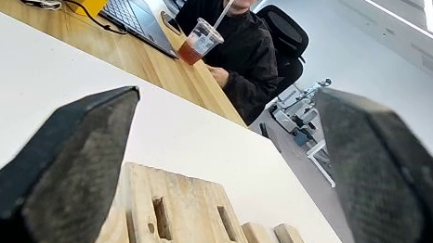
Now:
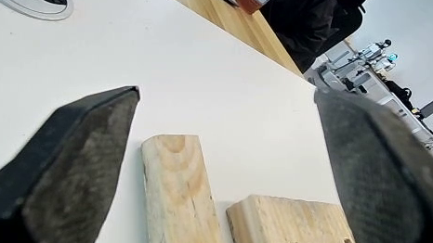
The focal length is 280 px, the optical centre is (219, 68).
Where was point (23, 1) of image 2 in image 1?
out of view
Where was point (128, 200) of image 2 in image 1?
out of view
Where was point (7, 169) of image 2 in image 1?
on the gripper
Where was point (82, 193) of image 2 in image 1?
on the gripper
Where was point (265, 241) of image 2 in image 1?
out of view
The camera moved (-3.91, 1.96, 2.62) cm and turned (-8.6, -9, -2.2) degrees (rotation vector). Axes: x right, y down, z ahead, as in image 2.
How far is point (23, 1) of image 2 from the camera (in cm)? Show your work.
Match in image 1: out of view, so can't triangulate
Estimated depth ≈ 20.7 cm
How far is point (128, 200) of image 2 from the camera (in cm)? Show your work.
Match in image 1: out of view, so can't triangulate
Estimated depth ≈ 16.3 cm
